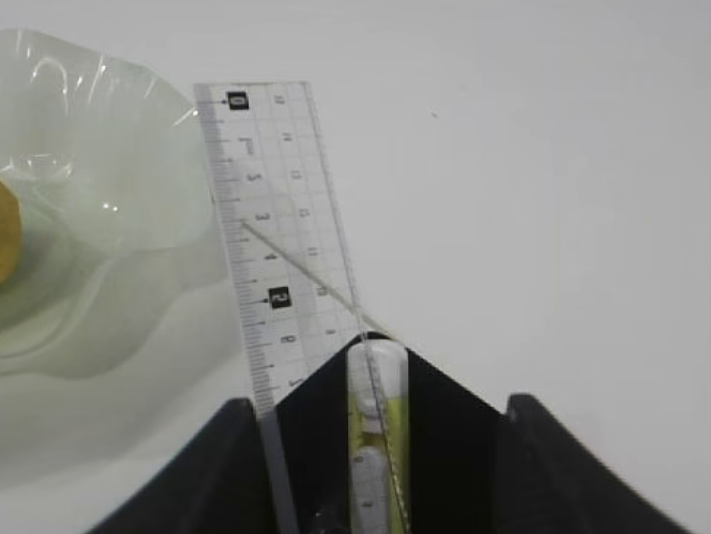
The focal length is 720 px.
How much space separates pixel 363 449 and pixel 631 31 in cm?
52.0

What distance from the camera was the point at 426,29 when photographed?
549 millimetres

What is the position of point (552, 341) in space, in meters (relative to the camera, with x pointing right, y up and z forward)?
(0.089, -0.034, 0.322)

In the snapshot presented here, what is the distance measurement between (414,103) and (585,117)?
115 millimetres

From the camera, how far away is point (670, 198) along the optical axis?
1.351 ft

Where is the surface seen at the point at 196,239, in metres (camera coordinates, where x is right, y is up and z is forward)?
(-0.060, 0.011, 0.276)

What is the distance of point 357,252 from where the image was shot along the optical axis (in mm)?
356

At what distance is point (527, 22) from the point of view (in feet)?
1.890

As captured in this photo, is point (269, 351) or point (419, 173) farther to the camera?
point (419, 173)

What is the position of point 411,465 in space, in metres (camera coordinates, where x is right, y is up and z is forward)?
(0.014, -0.048, 0.173)

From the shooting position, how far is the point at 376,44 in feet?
1.714

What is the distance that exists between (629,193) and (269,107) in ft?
0.969

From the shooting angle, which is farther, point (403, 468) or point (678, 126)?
point (678, 126)

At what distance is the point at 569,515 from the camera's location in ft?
0.270

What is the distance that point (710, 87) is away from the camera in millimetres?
520

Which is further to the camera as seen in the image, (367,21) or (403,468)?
(367,21)

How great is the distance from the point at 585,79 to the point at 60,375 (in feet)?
1.316

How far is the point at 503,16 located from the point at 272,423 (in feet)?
1.636

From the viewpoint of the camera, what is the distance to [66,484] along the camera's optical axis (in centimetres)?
25.4

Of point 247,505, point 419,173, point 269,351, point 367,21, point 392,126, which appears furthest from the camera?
point 367,21

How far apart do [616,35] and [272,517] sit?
0.529m

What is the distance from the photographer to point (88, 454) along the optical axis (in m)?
0.263

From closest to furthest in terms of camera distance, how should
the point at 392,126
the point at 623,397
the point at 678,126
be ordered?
the point at 623,397
the point at 392,126
the point at 678,126
